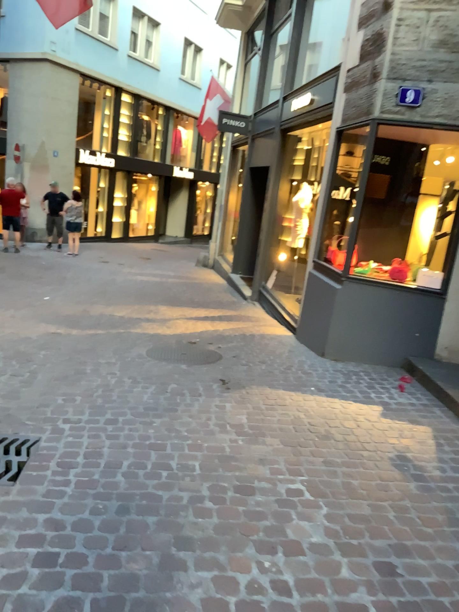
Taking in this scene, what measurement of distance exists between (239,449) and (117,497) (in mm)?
788

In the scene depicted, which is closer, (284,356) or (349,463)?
(349,463)

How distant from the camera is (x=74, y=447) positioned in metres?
2.61

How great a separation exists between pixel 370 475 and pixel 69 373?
2257 millimetres

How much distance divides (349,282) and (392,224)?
25.9 inches

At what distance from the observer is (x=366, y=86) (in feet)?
15.6

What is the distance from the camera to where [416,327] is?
15.4 ft

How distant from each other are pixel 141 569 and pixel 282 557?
0.52 metres

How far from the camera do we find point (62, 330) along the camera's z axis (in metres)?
4.95

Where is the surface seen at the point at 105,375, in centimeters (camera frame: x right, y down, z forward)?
(-92, 57, 380)

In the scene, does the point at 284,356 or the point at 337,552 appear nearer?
the point at 337,552

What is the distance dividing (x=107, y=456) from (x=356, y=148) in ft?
11.7

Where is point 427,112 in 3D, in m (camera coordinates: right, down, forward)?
(1.69, -1.59, 4.33)

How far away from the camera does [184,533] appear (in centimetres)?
197

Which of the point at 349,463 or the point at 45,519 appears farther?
the point at 349,463

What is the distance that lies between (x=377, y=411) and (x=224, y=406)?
1085 mm

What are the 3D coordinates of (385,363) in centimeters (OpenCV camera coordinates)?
(147, 60, 480)

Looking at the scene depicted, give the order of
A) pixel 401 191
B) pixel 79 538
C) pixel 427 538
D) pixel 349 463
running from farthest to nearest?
pixel 401 191, pixel 349 463, pixel 427 538, pixel 79 538

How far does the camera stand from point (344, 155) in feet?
16.3

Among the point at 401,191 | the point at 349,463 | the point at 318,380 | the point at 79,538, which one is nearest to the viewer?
the point at 79,538

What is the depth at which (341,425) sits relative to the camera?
3.25 metres

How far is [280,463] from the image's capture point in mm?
2633

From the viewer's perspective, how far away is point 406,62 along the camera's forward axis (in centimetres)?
444
